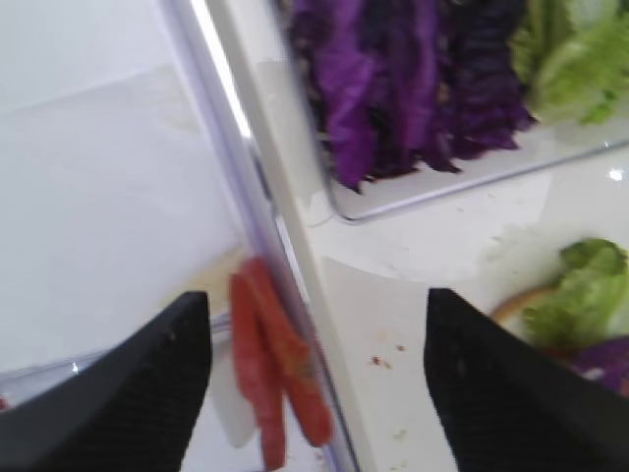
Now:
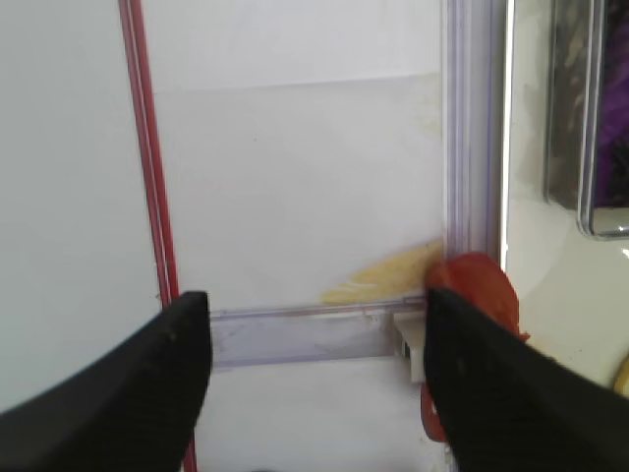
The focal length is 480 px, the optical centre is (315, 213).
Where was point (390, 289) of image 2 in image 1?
hidden
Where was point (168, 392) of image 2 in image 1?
on the gripper
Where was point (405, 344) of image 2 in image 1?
hidden
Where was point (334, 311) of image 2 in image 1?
hidden
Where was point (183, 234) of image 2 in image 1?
out of view
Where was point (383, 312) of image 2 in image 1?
hidden
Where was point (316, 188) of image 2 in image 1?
[83, 221]
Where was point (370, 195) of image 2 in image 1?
[145, 215]
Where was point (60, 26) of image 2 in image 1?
out of view
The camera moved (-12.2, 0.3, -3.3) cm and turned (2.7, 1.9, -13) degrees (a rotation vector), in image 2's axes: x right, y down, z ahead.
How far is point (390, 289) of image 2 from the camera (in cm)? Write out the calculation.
In image 1: hidden, so can't triangulate
Depth by eye ≈ 28.3 cm
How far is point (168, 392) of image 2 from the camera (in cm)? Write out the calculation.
In image 1: it moves with the camera, so can't triangulate
Depth by eye ≈ 9.1 cm
